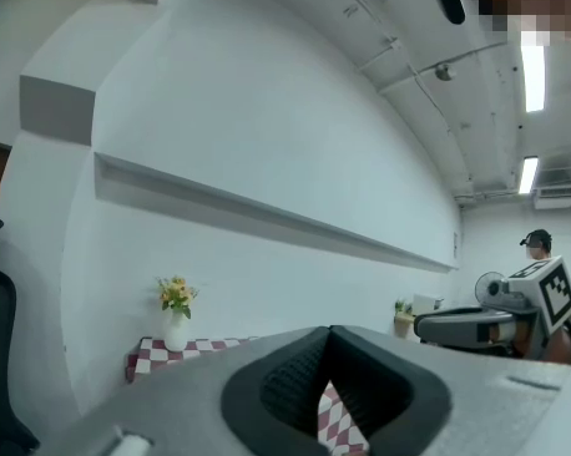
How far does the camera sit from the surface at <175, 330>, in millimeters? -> 709
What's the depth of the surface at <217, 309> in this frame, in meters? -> 0.932
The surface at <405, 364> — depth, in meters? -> 0.052
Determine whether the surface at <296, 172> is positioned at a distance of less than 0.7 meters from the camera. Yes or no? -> no
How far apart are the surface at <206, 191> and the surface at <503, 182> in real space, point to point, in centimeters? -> 514.3
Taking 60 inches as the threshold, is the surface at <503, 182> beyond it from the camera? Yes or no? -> yes
